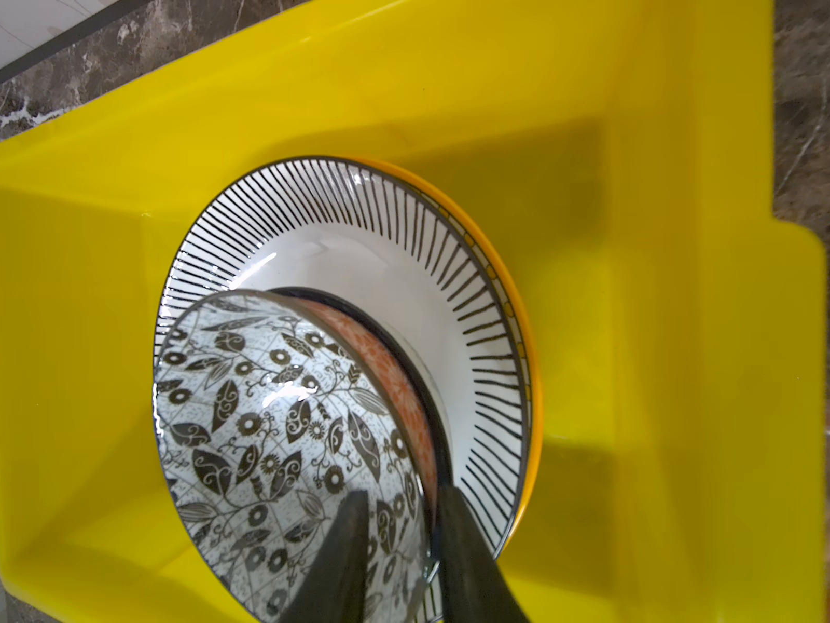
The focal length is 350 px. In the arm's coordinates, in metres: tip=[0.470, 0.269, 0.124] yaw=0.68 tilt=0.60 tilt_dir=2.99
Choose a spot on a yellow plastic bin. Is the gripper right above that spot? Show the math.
Yellow plastic bin: at (509, 79)
Going straight down, the gripper lands at: (461, 425)
Gap right in the image ≈ 0.022 m
Gap up in the image ≈ 0.125 m
Image right, in the arm's axes = (cos(yaw), sin(yaw)) = (cos(0.68), sin(0.68)) = (0.778, 0.629)
Image up, in the arm's axes = (-sin(yaw), cos(yaw)) = (-0.629, 0.778)
Move = gap right * image right + gap up * image up = 0.022 * (0.778, 0.629) + 0.125 * (-0.629, 0.778) = (-0.062, 0.111) m
Target = tip + move = (0.470, 0.269) + (-0.062, 0.111) = (0.408, 0.380) m
Distance to move = sqrt((-0.062)^2 + 0.111^2) = 0.127 m
Lined up (within 0.02 m)? 0.127 >= 0.02, so no
